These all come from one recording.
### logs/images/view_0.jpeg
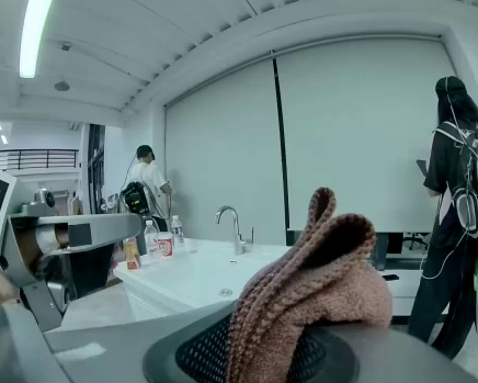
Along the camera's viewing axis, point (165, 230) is 1.68m out.
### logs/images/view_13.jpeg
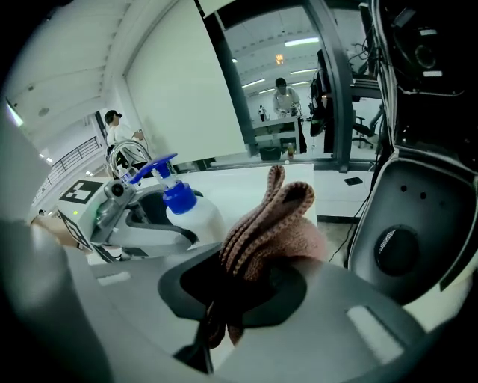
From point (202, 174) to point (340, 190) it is 0.93m.
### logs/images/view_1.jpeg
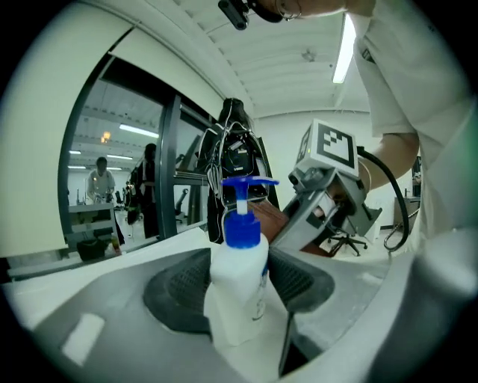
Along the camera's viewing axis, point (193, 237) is 0.27m out.
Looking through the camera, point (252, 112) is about 2.33m away.
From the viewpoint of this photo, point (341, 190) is 0.10m away.
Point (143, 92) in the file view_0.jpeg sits 2.32m from the camera.
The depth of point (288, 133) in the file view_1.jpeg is 2.25m.
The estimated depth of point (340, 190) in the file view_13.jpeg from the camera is 0.67m.
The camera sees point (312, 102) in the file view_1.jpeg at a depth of 1.87m.
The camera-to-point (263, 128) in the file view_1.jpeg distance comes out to 2.45m.
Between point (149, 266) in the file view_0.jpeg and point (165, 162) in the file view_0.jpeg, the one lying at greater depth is point (165, 162) in the file view_0.jpeg.
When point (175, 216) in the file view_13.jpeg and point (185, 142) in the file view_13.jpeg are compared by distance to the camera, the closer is point (175, 216) in the file view_13.jpeg.
